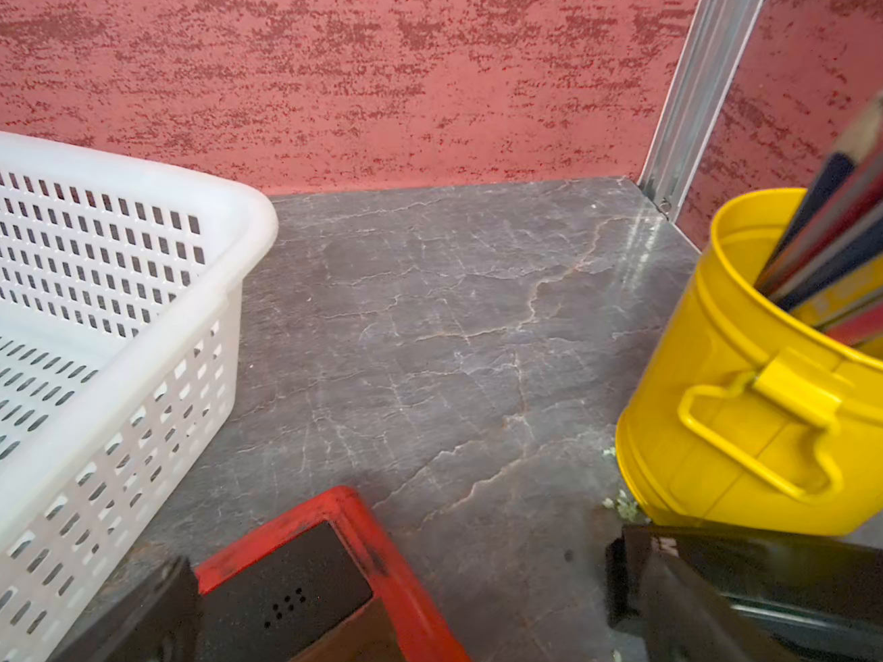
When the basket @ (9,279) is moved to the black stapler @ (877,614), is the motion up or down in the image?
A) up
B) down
B
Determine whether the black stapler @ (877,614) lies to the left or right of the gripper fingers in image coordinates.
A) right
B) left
A
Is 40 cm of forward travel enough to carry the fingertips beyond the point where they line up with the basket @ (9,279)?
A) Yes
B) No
A
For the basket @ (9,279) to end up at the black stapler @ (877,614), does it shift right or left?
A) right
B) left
A
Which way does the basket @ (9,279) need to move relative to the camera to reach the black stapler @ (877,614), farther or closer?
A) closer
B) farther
A
